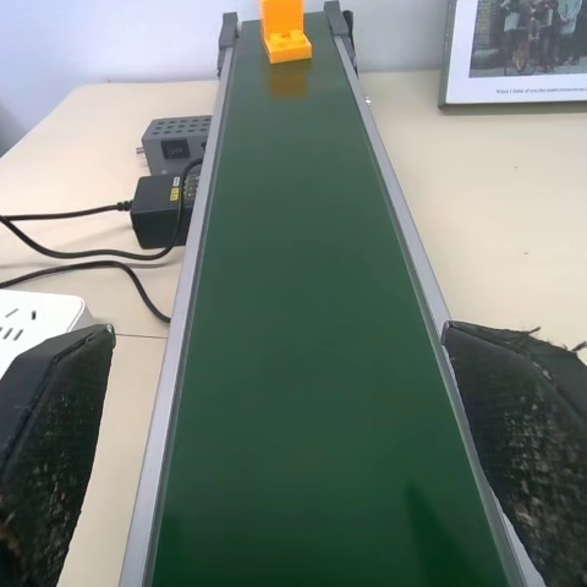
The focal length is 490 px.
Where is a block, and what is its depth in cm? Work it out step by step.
Location: (285, 28)
Edge pixels: (262, 33), (303, 27)
Apparent span = √((303 − 262)² + (33 − 27)²) = 41 px
Real span ≈ 3.6 cm
Distance from the camera = focal length × real span / apparent span = 490 × 3.6 / 41 = 43.0 cm
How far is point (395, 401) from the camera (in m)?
0.145
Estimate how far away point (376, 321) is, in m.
0.170
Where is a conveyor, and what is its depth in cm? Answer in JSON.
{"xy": [307, 317], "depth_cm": 17.5}
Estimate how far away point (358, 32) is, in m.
0.525
